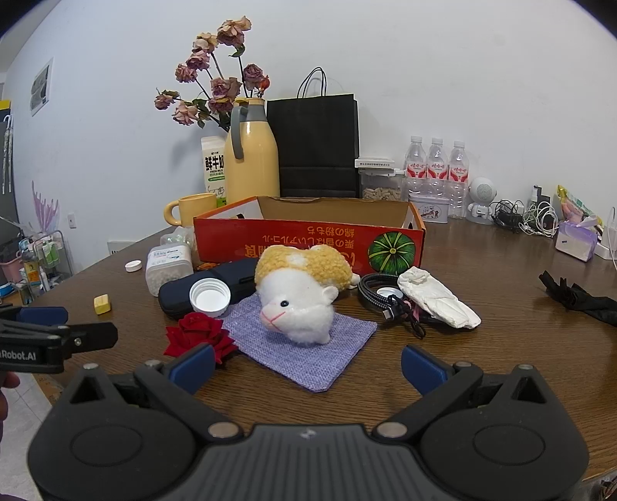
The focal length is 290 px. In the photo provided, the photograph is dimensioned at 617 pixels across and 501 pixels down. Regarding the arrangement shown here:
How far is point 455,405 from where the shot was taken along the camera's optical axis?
0.067m

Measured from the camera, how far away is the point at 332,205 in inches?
22.41

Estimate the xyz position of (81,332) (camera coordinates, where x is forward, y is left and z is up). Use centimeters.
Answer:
(13.7, 14.5, -3.4)

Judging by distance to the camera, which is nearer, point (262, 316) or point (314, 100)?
point (262, 316)

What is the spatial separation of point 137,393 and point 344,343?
0.189m

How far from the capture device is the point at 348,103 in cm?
63.0

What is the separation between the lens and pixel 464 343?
0.238 metres

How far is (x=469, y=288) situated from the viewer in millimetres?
341

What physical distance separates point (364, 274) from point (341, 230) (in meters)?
0.065

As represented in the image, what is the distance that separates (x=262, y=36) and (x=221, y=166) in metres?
0.492

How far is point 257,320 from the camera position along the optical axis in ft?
0.909

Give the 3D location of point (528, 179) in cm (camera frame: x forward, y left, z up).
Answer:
(65.9, -68.2, 30.9)

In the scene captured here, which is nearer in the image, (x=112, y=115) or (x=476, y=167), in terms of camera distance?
(x=476, y=167)

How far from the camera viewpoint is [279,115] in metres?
0.707

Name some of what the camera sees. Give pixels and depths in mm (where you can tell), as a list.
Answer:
- purple cloth [305,350]: 237 mm
- tissue pack [578,239]
- black cable [367,293]
- white glove [435,297]: 272 mm
- plush sheep [300,297]: 234 mm
- red cardboard box [308,235]: 365 mm

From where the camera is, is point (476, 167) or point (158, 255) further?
point (476, 167)

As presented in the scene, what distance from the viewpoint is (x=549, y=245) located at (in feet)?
1.750

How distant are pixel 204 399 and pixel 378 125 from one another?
818mm
